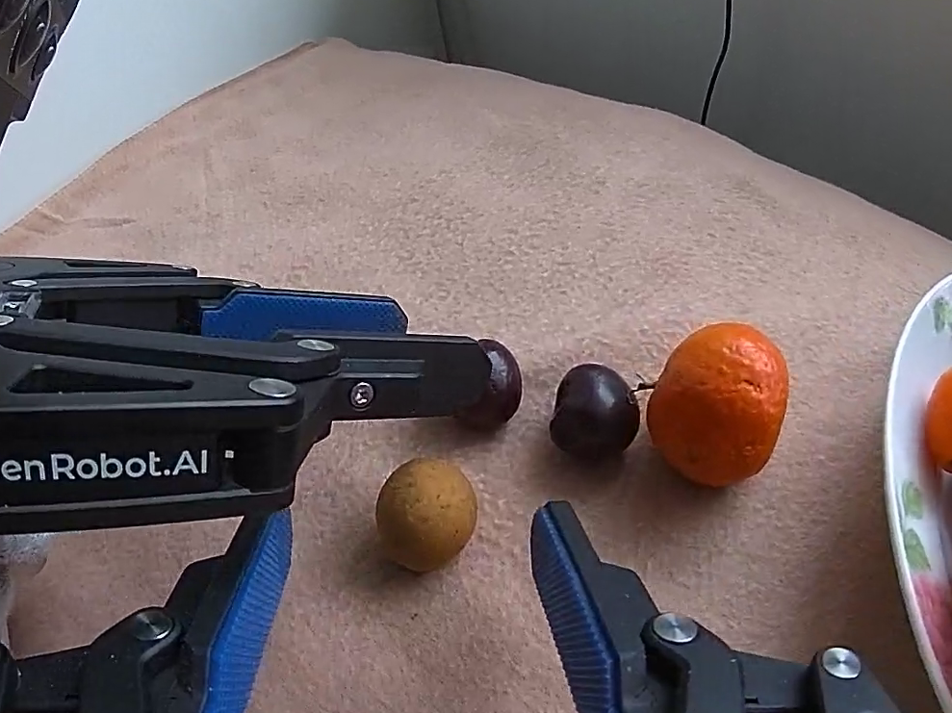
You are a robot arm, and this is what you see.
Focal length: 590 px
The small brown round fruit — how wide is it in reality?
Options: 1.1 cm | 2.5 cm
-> 2.5 cm
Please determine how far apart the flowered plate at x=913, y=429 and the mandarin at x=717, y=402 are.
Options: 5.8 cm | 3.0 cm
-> 5.8 cm
